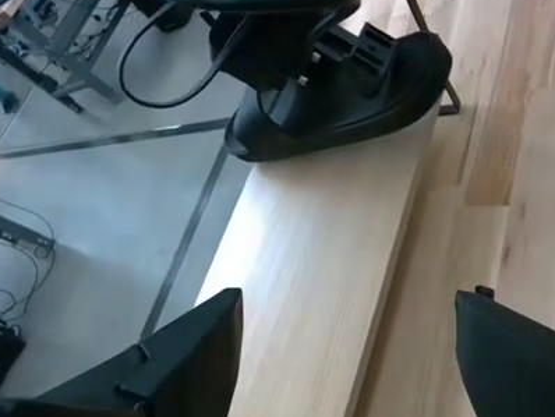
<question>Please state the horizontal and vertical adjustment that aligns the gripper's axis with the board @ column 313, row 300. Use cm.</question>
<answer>1.3 cm to the left and 13.1 cm down</answer>
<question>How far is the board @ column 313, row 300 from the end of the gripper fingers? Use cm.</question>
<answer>28.1 cm</answer>
